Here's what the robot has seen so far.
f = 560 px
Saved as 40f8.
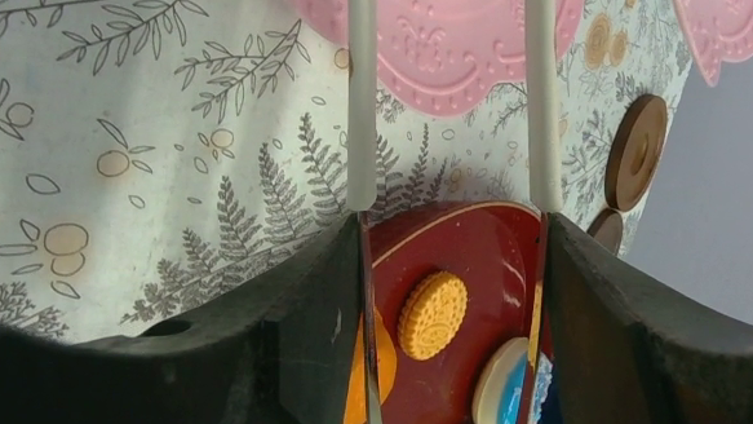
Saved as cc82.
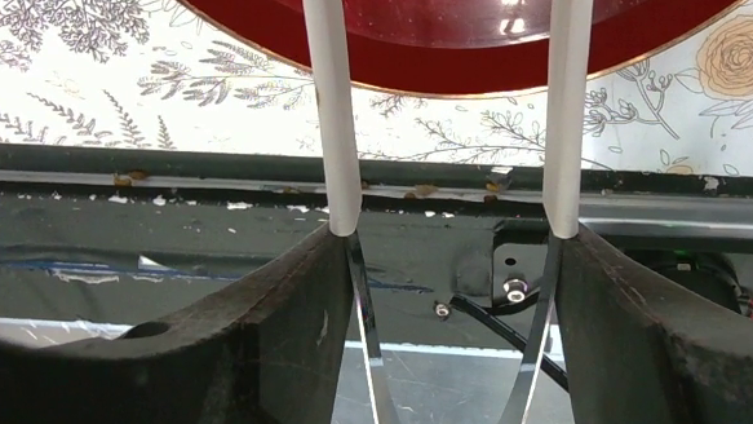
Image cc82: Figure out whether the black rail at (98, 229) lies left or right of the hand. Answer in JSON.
{"answer": "left"}
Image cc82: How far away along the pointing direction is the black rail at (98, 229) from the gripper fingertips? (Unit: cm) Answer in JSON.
{"answer_cm": 10.1}
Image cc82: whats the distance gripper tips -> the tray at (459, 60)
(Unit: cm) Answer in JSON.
{"answer_cm": 10.6}
